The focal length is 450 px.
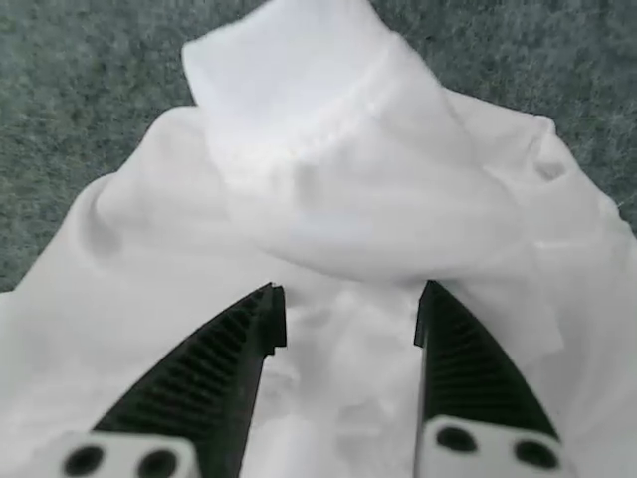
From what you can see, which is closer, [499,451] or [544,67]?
[499,451]

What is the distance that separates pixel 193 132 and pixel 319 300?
0.066 meters

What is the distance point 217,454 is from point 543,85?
128mm

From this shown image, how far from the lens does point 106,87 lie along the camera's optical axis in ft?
0.460

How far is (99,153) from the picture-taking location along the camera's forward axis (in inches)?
5.74

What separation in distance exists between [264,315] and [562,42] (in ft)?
0.371

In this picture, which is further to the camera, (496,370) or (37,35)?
(37,35)

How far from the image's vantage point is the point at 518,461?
0.074 m

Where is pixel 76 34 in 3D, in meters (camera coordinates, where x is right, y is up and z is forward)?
(-0.071, 0.060, 0.137)

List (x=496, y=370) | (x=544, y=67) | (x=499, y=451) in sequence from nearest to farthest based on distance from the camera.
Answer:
(x=499, y=451) → (x=496, y=370) → (x=544, y=67)

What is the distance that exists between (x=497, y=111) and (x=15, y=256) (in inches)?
6.52

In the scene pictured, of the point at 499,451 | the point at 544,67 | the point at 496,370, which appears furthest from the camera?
the point at 544,67

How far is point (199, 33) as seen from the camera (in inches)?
5.31

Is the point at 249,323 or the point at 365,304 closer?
the point at 249,323

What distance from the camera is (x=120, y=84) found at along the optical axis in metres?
0.140

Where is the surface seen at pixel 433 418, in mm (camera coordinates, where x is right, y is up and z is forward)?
(22, -33, 82)

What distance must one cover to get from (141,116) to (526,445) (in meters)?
0.133

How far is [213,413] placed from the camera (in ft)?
0.281

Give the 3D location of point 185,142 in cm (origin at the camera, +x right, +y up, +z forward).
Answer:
(-4.0, 2.8, 14.1)

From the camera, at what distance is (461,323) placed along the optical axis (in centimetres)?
11.1

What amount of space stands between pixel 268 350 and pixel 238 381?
28mm

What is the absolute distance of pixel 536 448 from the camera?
7.6 cm

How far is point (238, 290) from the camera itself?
14.5 centimetres
